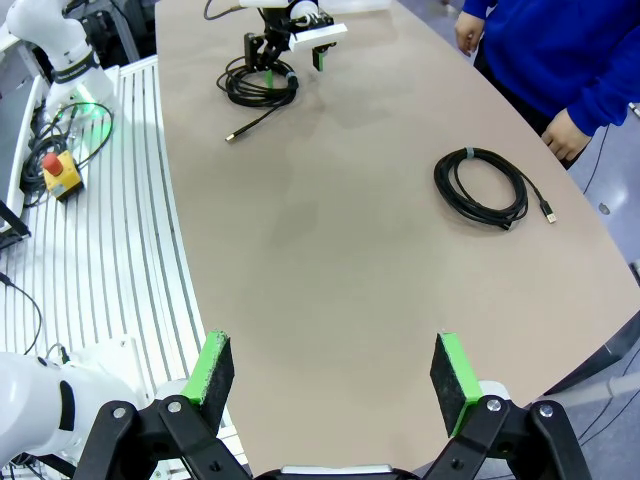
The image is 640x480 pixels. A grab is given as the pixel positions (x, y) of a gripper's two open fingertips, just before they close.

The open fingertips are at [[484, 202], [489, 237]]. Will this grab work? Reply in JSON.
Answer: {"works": true}

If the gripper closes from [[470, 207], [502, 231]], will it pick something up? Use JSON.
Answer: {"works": false, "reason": "too_narrow"}

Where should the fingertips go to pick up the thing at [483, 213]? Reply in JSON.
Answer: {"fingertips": [[434, 157], [458, 172]]}

